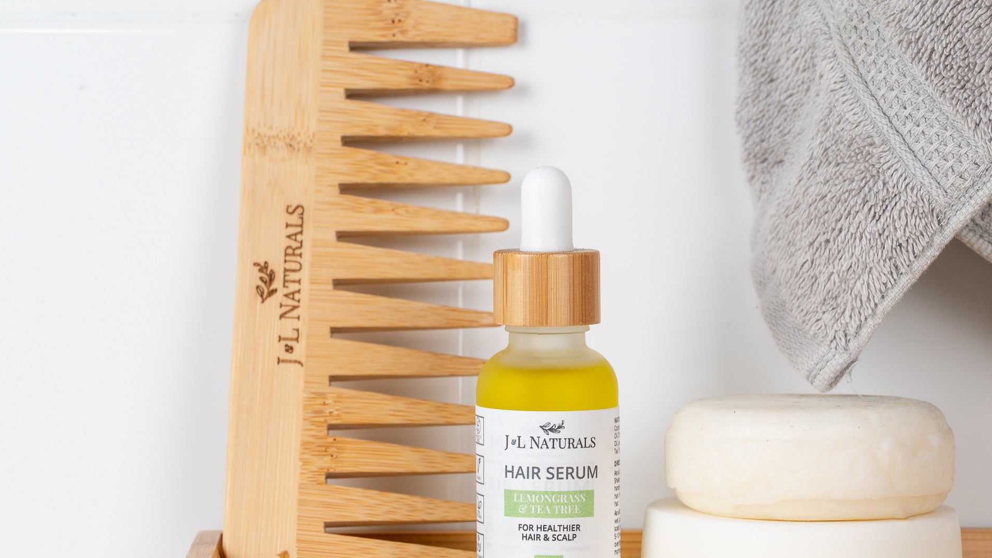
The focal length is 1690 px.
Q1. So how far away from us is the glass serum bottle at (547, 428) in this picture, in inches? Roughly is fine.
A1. Close to 15 in.

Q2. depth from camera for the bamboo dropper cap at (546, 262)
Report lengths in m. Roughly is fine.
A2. Approximately 0.39 m.

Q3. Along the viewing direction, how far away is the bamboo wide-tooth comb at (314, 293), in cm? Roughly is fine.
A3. It's roughly 43 cm from the lens.

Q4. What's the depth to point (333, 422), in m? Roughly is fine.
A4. Approximately 0.43 m.

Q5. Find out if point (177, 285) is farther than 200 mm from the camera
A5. Yes.

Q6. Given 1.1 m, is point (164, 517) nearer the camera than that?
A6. Yes.

